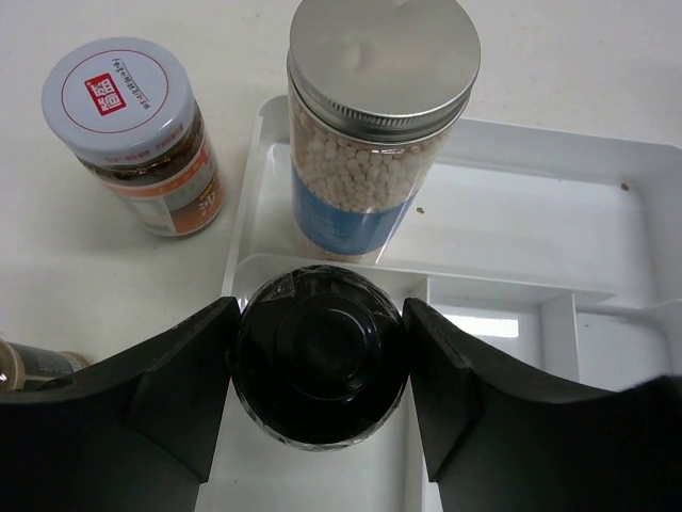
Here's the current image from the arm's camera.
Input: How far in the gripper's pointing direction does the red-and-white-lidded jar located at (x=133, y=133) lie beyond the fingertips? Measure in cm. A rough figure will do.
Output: around 7 centimeters
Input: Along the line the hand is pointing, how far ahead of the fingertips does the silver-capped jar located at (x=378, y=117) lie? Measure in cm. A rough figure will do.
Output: around 2 centimeters
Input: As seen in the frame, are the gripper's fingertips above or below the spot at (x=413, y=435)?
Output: above
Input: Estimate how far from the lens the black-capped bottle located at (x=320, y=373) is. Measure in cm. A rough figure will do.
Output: around 11 centimeters
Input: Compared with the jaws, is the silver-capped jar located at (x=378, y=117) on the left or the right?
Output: right
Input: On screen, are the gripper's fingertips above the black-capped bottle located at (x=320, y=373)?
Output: yes
